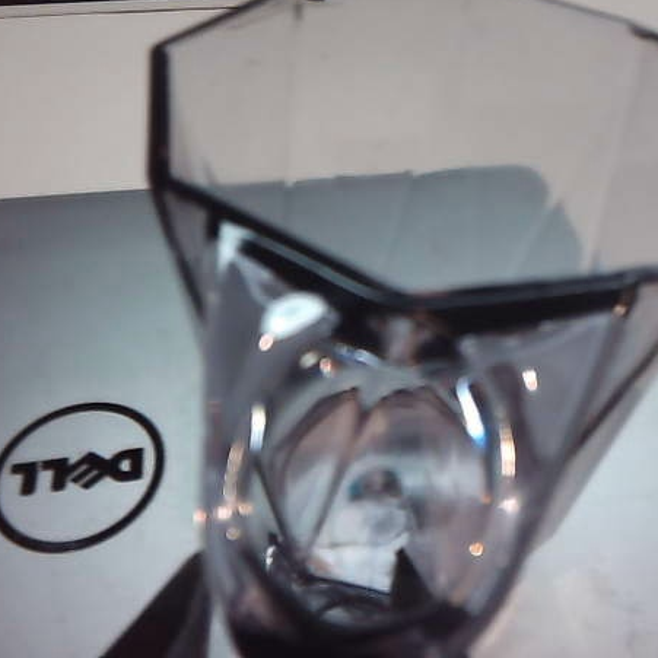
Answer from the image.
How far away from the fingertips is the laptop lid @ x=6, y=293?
~0.147 m

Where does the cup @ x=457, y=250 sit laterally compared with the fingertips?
0.038 m right

